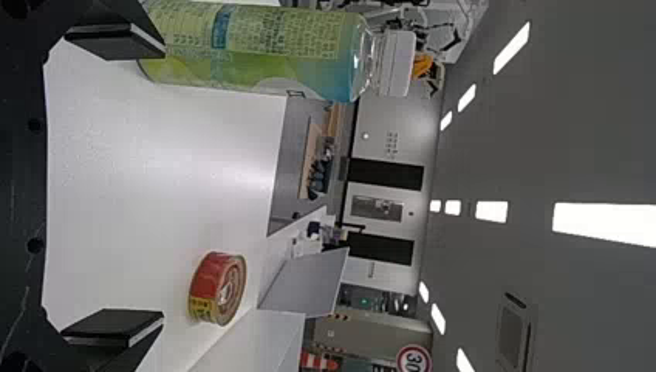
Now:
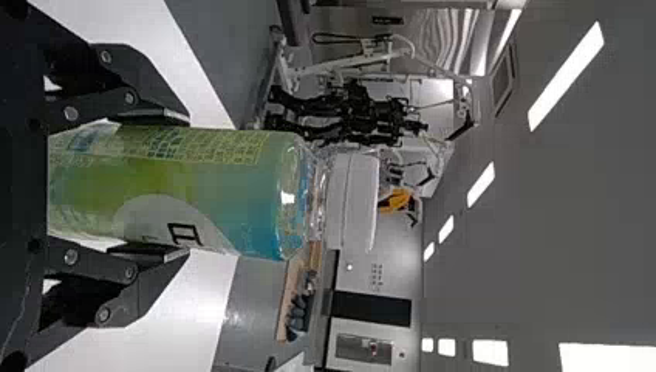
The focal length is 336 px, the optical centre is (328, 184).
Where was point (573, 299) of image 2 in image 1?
[578, 166]
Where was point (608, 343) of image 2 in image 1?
[599, 202]
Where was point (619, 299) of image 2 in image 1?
[622, 165]
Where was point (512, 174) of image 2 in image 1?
[548, 36]
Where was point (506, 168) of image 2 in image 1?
[543, 29]
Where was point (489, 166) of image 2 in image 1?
[524, 28]
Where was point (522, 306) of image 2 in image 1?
[528, 172]
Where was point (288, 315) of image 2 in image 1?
[309, 178]
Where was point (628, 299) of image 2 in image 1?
[631, 165]
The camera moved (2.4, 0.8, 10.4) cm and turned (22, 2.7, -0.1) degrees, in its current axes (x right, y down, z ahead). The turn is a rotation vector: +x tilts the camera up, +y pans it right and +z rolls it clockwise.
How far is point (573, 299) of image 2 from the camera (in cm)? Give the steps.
Same point in image 1: (578, 166)
Lens distortion: small
Without the rotation = (578, 166) rotated by (-22, -2.7, 0.1) degrees = (567, 298)
Shift in x = 567 - 573 = -6 px, too small to triangulate
Depth: about 286.2 cm
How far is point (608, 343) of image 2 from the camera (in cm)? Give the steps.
Same point in image 1: (599, 202)
Lens distortion: small
Without the rotation = (599, 202) rotated by (-22, -2.7, 0.1) degrees = (599, 338)
Shift in x = 599 - 608 = -9 px, too small to triangulate
Depth: about 239.2 cm
